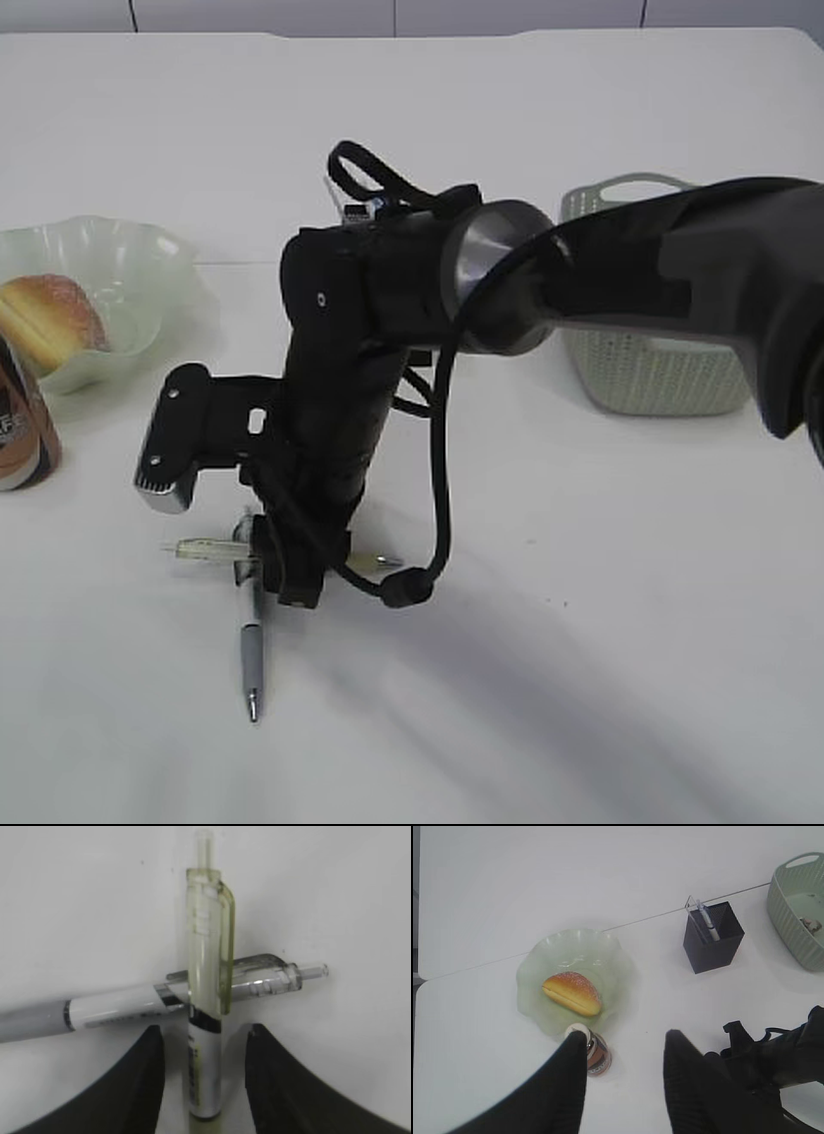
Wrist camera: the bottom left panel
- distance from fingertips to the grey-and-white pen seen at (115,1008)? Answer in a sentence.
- The grey-and-white pen seen at (115,1008) is 0.034 m away.
